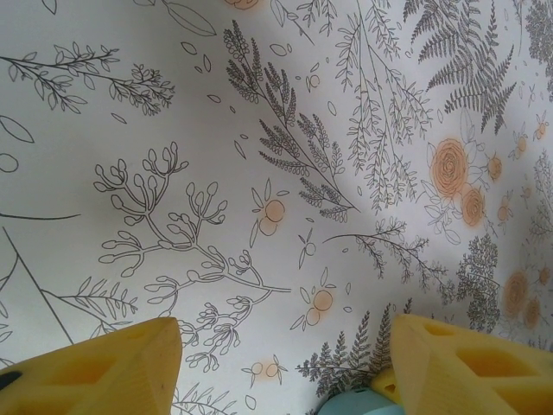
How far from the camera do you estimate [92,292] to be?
12.5 centimetres

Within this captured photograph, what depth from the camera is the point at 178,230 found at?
0.14 meters

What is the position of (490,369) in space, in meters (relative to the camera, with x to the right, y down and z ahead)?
(0.046, 0.035, 0.072)

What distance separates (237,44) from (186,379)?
0.483ft

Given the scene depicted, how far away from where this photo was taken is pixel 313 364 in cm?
18.1

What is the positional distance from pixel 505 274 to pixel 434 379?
258 mm

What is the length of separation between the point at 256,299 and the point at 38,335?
8.5cm

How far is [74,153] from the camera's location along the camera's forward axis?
0.12 meters

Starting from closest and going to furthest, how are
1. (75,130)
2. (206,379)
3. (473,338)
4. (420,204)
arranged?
(473,338) < (75,130) < (206,379) < (420,204)

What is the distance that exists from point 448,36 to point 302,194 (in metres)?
0.15

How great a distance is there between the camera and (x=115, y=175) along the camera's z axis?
4.95 inches

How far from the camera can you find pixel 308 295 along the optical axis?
0.18 m

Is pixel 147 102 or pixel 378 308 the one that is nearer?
pixel 147 102

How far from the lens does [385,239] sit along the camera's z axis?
7.95 inches

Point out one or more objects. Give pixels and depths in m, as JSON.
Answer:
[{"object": "worktop", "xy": [173, 130], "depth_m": 0.135}]

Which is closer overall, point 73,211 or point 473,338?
point 473,338

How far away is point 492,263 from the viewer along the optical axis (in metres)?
0.27

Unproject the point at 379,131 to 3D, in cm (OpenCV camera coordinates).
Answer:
(5.8, -4.4, 19.3)
